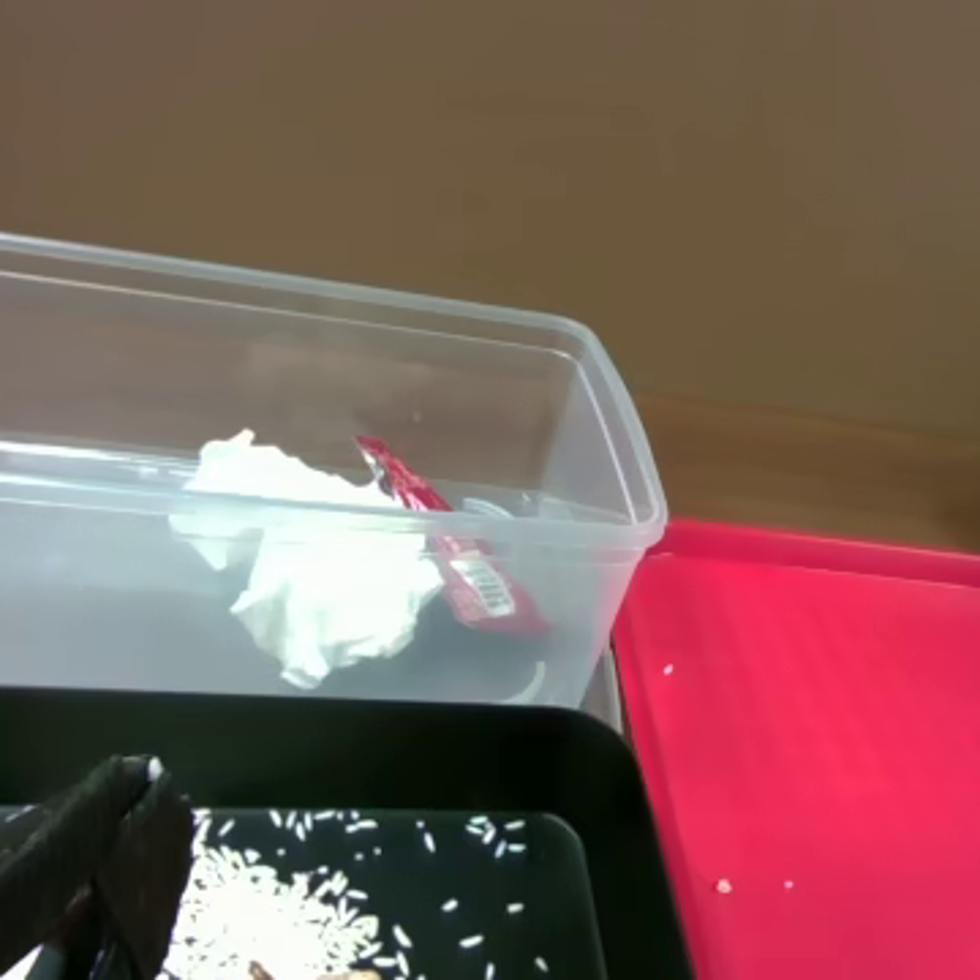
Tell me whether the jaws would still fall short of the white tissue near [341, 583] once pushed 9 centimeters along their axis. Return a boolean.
True

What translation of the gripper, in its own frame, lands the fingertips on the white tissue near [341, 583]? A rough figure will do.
8 centimeters left, 7 centimeters down, 16 centimeters forward.

